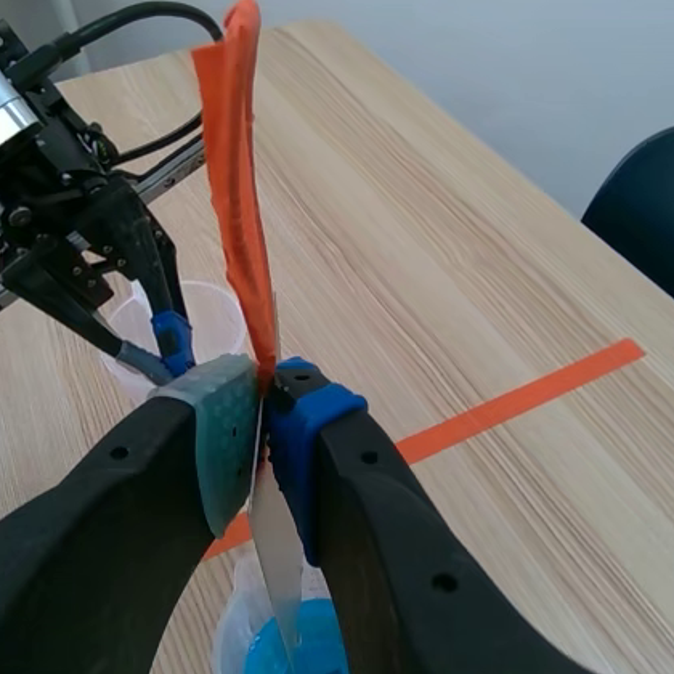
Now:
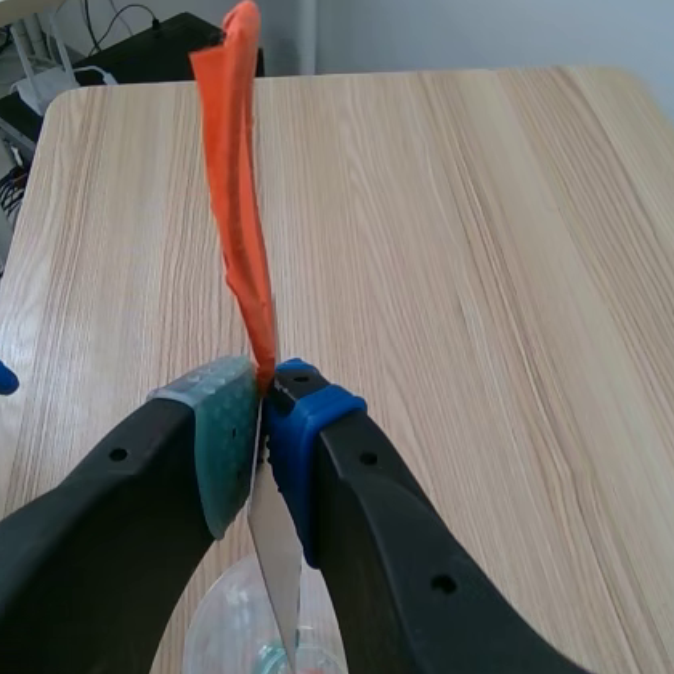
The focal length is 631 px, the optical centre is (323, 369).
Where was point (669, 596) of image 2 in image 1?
[417, 299]
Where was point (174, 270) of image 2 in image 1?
hidden
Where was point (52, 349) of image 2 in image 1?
out of view
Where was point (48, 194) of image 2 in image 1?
out of view
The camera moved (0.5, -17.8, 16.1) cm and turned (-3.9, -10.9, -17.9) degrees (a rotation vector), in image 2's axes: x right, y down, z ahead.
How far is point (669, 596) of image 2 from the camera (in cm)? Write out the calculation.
Same point in image 1: (417, 299)
Lens distortion: small
With the camera's turn undone = (417, 299) rotated by (3.9, 10.9, 17.9) degrees = (570, 305)
Shift in y = 305 − 596 = -291 px
Pixels from centre = 305 − 369 = -64 px
Depth = (focal length × move down − pixels from centre × move ahead) ÷ shift = (631 × (-17.8) − (-64) × 16.1) ÷ (-291) = (-11231.8 − (-1030.4)) ÷ (-291) = -10201.4 ÷ (-291) = 35.1 cm
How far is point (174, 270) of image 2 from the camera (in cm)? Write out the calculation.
Same point in image 1: hidden, so can't triangulate
Estimated depth ≈ 48.9 cm
